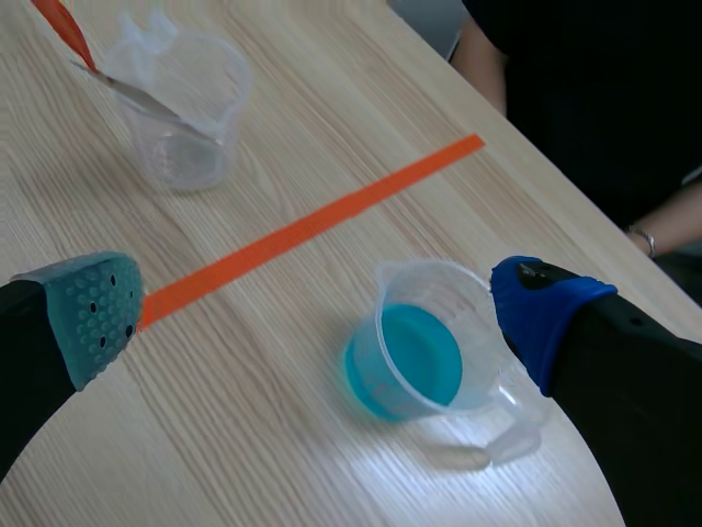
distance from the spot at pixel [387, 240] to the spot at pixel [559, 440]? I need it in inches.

8.3 in

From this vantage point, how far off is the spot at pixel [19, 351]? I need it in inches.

3.0 in

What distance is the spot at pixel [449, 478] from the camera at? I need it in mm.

294 mm

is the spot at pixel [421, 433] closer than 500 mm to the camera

Yes

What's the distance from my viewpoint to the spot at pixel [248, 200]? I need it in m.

0.356 m

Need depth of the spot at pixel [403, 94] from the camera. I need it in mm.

484 mm

